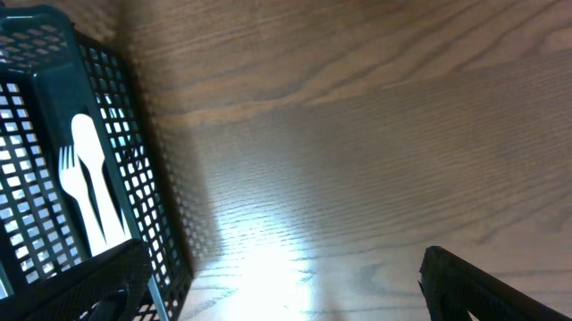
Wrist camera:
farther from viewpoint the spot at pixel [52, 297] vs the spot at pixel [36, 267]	the spot at pixel [36, 267]
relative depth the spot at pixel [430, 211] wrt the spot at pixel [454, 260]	219 mm
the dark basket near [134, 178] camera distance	252 mm
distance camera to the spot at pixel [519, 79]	271 mm
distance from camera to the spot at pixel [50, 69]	287 mm
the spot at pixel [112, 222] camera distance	308 mm
